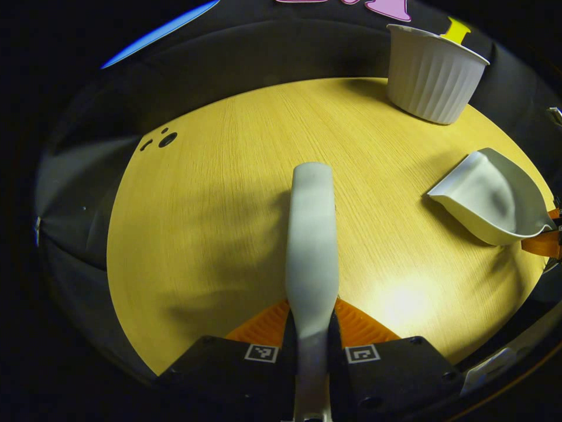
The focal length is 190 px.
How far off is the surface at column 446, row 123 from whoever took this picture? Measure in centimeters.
Roughly 23.4 cm.
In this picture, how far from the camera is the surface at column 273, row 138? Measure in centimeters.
Roughly 27.2 cm.
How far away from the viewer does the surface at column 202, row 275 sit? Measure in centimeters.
Roughly 19.3 cm.
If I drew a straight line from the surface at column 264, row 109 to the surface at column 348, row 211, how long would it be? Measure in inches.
Roughly 11.1 in.
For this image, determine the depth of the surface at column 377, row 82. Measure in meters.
Roughly 0.342 m.
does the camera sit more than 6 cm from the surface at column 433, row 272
Yep.
